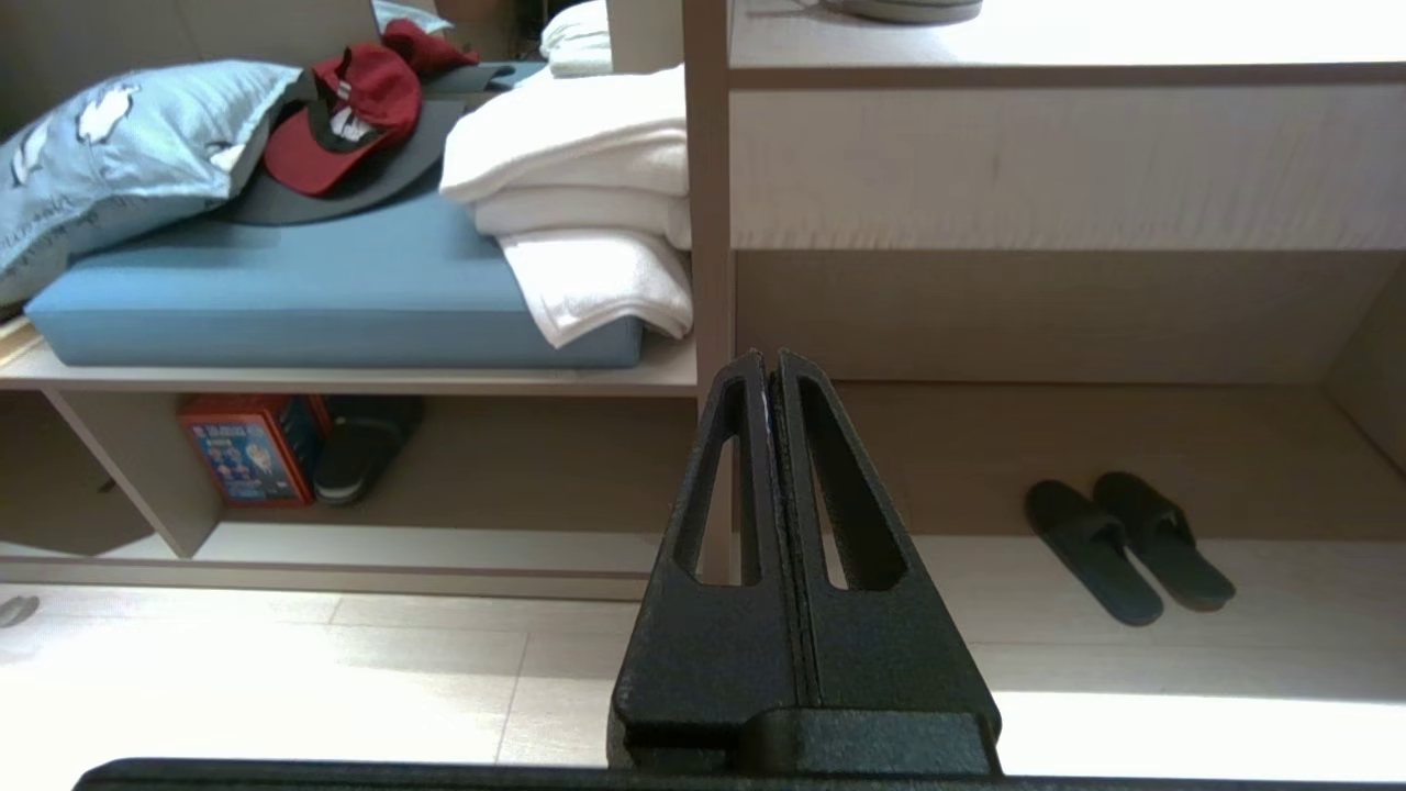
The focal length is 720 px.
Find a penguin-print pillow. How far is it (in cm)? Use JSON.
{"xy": [138, 155], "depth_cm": 81.1}
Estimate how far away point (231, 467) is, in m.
1.098
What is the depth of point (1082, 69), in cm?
57.6
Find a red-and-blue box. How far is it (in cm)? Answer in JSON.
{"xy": [256, 435], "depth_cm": 106.0}
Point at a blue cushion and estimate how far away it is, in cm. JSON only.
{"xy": [378, 289], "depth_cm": 81.1}
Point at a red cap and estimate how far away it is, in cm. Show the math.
Position in the image: (354, 122)
Edges: (265, 164), (412, 70)
Size in the image = sqrt((412 - 265)^2 + (164 - 70)^2) = 174 px
Physical size ≈ 23.8 cm
Depth = focal length * physical size / size in the image = 720 * 23.8 / 174 = 98.5 cm
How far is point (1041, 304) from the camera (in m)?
1.317
